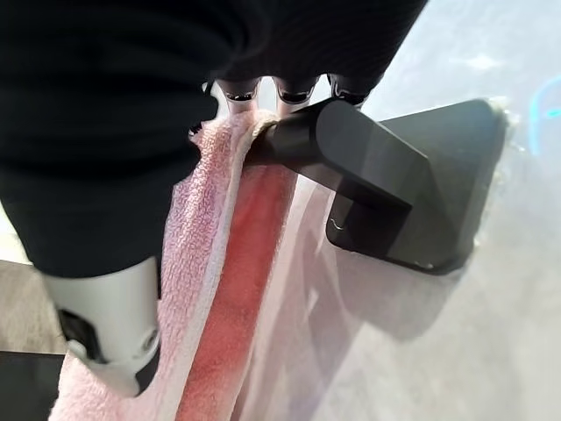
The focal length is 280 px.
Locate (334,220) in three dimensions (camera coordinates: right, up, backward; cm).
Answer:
(3.9, 0.2, -15.7)

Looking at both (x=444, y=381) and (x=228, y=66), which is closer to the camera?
(x=228, y=66)

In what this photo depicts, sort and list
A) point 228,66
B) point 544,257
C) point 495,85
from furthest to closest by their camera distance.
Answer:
point 495,85
point 544,257
point 228,66

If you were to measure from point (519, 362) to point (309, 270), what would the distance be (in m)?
0.100

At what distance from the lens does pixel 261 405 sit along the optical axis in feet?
0.534

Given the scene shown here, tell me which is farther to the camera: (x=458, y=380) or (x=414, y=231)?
(x=414, y=231)

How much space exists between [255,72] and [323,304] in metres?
0.117

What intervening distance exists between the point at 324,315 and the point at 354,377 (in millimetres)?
33

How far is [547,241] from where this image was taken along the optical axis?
0.280 feet

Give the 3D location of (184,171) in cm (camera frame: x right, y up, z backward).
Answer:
(-1.8, 1.1, -5.9)

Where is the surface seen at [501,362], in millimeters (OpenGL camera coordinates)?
(73, -43, -85)

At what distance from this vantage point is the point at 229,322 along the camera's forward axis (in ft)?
0.491

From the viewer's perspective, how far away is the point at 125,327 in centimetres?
6.5

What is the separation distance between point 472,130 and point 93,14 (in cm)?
13.0

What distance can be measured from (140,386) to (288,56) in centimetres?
10.0

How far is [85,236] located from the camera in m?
0.051

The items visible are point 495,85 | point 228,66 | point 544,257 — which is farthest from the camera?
point 495,85

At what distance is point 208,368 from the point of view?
5.72 inches

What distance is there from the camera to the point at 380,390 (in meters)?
0.111

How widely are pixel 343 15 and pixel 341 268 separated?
0.114 m

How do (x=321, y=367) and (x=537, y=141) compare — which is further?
(x=321, y=367)

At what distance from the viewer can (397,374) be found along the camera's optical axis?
10.8cm

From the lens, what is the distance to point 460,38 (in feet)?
0.444
